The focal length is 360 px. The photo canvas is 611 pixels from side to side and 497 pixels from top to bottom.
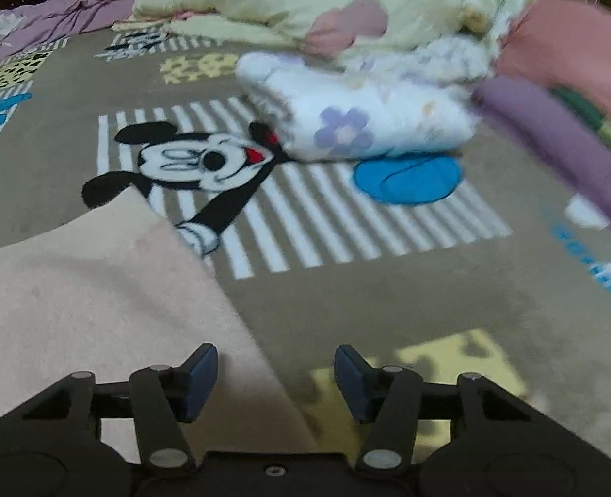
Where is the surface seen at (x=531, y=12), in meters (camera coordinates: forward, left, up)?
(0.555, -0.516, 0.531)

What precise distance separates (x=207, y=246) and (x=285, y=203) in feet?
0.245

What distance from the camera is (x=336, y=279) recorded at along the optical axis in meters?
0.240

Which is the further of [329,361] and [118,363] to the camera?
[329,361]

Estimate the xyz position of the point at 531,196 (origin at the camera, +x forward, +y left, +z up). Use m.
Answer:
(0.354, -0.261, 0.062)

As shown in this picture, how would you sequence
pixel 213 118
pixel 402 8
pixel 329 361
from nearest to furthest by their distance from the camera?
pixel 329 361
pixel 213 118
pixel 402 8

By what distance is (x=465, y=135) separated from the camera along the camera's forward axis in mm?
336

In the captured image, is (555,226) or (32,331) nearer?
(32,331)

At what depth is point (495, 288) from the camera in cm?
25.1

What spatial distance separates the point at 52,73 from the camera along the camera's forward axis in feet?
1.686

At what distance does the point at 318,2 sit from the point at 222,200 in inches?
19.34

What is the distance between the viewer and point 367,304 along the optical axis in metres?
0.228

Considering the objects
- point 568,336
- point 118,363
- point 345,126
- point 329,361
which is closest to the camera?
point 118,363

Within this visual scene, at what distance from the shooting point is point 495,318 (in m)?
0.230

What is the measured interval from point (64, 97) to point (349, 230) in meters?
0.473

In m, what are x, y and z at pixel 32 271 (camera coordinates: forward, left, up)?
(0.209, 0.199, -0.014)

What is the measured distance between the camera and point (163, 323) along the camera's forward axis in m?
0.191

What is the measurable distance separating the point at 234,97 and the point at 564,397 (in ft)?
1.499

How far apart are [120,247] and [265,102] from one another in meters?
0.205

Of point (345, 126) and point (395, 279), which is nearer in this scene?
point (395, 279)

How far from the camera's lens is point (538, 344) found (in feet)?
0.713

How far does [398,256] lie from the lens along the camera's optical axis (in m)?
0.262

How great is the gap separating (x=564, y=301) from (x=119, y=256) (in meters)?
0.356
